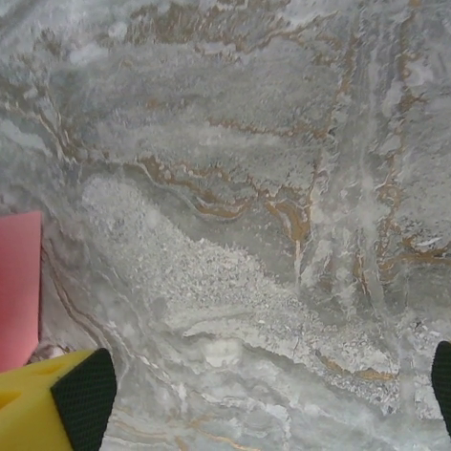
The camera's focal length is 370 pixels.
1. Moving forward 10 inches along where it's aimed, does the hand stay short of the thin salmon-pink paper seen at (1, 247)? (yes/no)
No.
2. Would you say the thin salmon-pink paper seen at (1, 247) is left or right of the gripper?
Left.
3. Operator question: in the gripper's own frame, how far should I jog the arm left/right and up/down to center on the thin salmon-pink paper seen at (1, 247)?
Left by 8.3 inches and down by 2.8 inches.
